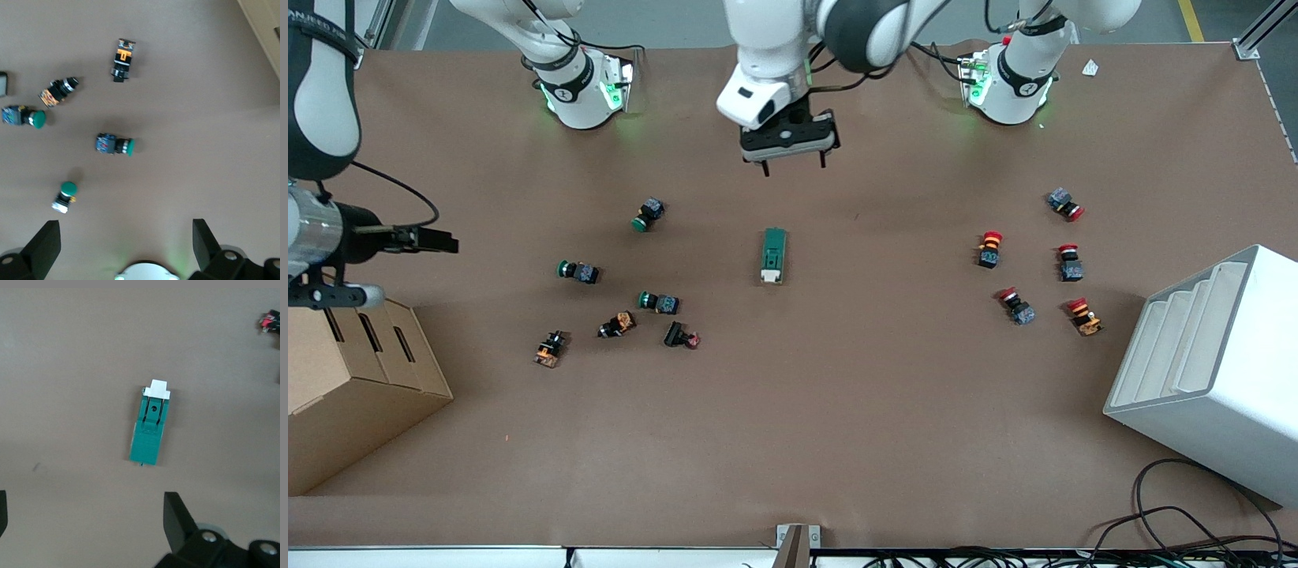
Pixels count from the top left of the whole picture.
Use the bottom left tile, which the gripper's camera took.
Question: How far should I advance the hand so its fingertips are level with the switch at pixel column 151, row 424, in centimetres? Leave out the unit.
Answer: 25.5

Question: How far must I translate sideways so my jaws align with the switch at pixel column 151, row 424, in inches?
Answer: right by 3.4

